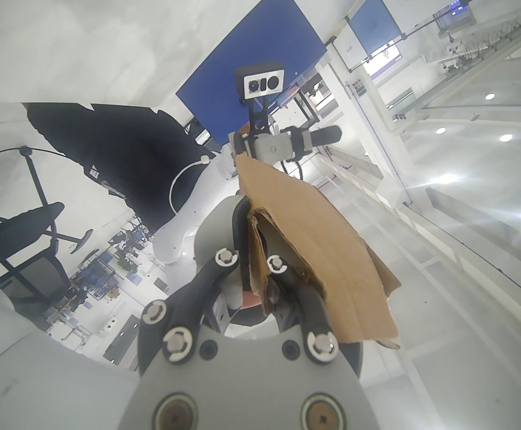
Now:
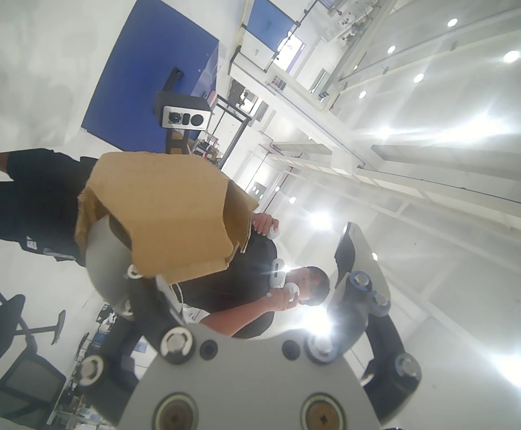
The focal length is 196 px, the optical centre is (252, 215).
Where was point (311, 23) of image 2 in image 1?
[417, 38]
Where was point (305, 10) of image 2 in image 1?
[417, 26]
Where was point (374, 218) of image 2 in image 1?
[396, 259]
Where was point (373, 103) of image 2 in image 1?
[448, 145]
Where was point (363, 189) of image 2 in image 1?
[399, 226]
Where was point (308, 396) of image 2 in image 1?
on the gripper
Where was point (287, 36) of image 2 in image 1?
[388, 45]
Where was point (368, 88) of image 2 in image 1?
[450, 127]
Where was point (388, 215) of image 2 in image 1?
[411, 263]
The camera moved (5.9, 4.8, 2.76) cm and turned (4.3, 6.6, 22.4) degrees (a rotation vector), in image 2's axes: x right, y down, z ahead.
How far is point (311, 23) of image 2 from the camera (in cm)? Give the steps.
Same point in image 1: (417, 38)
Lens distortion: too large to triangulate
Depth ≈ 497.0 cm
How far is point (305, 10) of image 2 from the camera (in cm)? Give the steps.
Same point in image 1: (417, 26)
Lens distortion: too large to triangulate
Depth ≈ 311.8 cm
